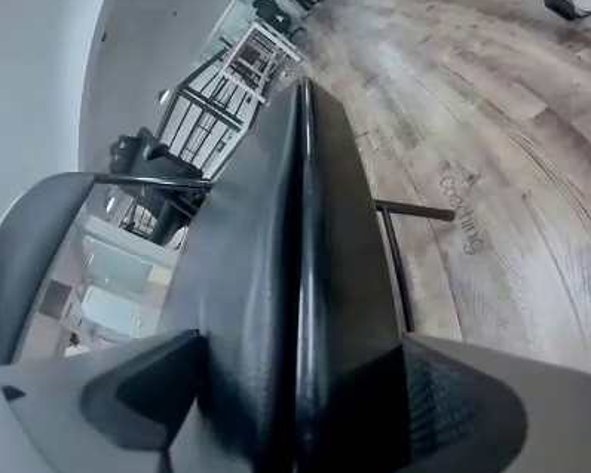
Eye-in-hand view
(1) Estimate the camera's range to pixel (472,144).
(a) 1090 mm
(b) 705 mm
(c) 294 mm
(d) 456 mm
Solution: d
(2) How far into the scene is pixel (118,156), counting from the camera?
(a) 7851 mm
(b) 1389 mm
(c) 4407 mm
(d) 2474 mm
Solution: b
(3) Please tell me the depth of pixel (492,193) as seen from the camera.
(a) 186 mm
(b) 390 mm
Solution: b
(4) For this image, determine the depth of pixel (455,217).
(a) 444 mm
(b) 253 mm
Solution: a
(5) What is the direct line distance between pixel (146,194) and pixel (492,193)?
(a) 2997 mm
(b) 1227 mm
(c) 1918 mm
Solution: c
(6) Let me know the depth of pixel (446,303).
(a) 675 mm
(b) 396 mm
Solution: b
(7) please estimate depth for pixel (146,194)
(a) 681 mm
(b) 1495 mm
Solution: b
(8) What depth would a depth sensor at the camera report for pixel (256,110)?
(a) 1349 mm
(b) 2759 mm
Solution: b
